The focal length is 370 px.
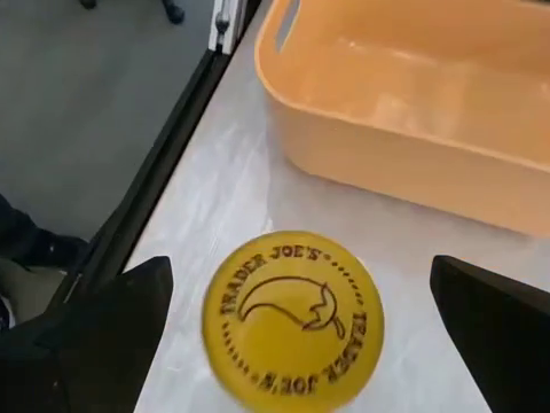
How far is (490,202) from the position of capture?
188 mm

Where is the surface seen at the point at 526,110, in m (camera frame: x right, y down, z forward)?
(0.169, -0.064, 0.251)

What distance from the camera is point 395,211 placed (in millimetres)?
227

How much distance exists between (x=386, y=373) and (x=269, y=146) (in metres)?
0.151

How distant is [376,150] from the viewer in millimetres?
176

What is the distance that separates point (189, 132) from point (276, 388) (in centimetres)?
20.2

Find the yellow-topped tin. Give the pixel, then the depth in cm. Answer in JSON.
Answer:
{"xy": [291, 319], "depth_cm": 9.7}

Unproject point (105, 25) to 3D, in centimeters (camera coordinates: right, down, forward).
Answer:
(-66.3, -70.8, 144.4)

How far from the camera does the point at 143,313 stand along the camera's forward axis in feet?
0.288

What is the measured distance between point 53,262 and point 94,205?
8.11 inches

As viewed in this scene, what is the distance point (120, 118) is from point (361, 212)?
1.206 m

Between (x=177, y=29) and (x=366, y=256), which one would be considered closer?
(x=366, y=256)

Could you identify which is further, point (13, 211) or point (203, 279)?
point (13, 211)

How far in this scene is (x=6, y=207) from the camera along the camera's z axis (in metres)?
0.822

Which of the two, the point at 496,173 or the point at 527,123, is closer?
the point at 496,173

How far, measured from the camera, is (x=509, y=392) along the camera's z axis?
0.257 feet

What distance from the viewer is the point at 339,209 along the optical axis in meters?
0.229

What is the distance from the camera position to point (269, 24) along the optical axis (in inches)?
7.19
